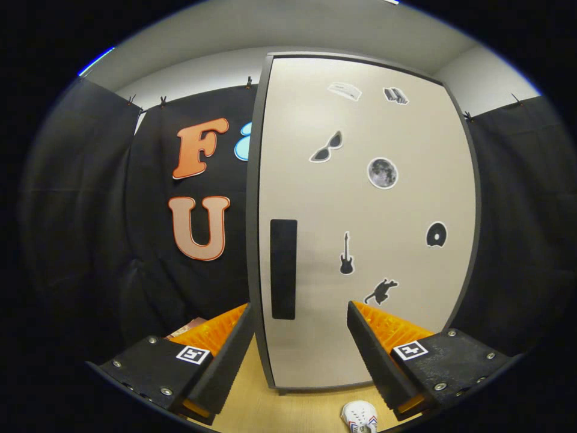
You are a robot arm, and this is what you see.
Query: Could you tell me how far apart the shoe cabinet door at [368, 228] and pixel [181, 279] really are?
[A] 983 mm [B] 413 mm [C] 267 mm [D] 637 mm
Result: A
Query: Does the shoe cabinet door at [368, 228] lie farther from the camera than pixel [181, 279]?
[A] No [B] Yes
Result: A
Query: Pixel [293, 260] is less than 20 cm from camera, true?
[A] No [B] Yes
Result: A
